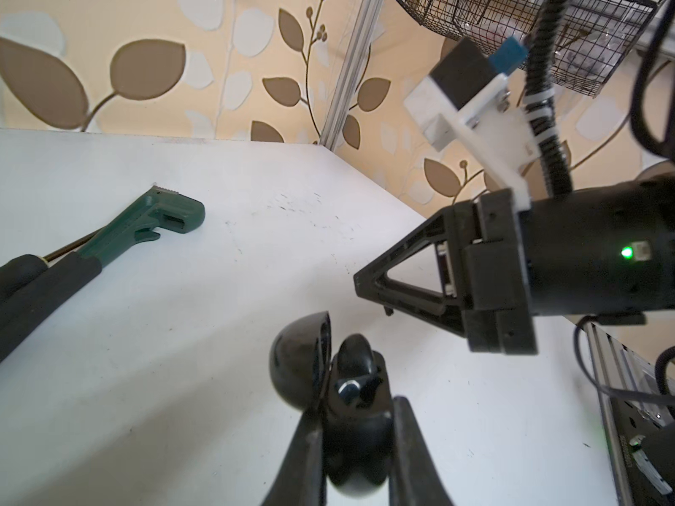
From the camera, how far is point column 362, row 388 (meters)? 0.090
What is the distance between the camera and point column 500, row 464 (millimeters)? 237
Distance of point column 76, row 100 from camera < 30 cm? No.
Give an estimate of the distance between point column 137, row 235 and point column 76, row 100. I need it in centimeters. 26.4
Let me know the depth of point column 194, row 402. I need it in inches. 7.8
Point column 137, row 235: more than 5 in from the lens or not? Yes.
